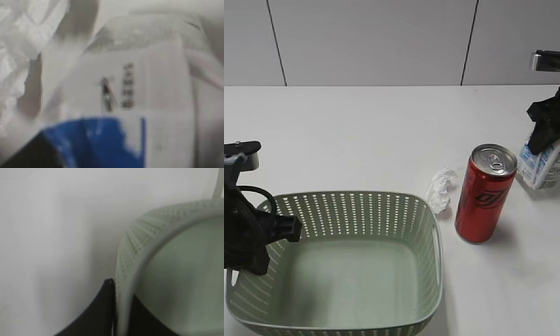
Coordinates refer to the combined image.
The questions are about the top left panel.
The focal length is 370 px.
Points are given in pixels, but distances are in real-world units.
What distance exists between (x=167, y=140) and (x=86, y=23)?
0.394 ft

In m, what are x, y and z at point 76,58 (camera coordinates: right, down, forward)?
(-0.018, -0.013, 0.190)

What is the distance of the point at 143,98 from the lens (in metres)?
0.07

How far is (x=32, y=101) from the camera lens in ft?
0.68

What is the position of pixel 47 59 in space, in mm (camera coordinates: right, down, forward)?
(-33, -13, 194)

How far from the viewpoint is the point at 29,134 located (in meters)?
0.22

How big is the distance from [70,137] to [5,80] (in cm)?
12.2

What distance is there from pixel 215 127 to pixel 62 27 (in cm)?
12.8

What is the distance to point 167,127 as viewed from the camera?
0.225 feet

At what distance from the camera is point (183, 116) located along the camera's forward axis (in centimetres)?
6.8

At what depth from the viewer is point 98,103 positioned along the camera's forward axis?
7.1 centimetres

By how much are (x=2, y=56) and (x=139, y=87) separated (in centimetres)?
12.4

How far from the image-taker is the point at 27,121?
8.35 inches

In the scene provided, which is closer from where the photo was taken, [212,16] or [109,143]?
[109,143]

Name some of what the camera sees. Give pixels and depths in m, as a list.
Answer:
- milk [153,127]: 0.069 m
